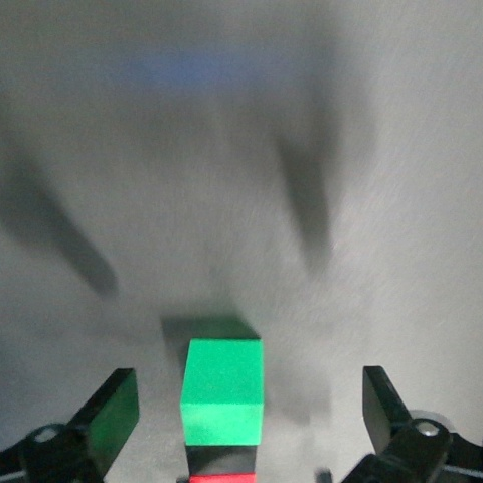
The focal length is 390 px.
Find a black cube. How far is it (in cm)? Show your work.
Position in the image: (220, 462)
Edge pixels: (187, 459), (254, 460)
Apparent span = √((254 − 187)² + (460 − 459)²) = 67 px
True span ≈ 3.2 cm
Depth = focal length × true span ÷ apparent span = 390 × 3.2 ÷ 67 = 18.6 cm
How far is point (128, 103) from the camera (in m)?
0.118
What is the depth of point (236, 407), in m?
0.152
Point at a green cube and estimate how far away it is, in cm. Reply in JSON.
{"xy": [223, 404], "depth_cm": 15.1}
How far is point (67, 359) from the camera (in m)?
0.189
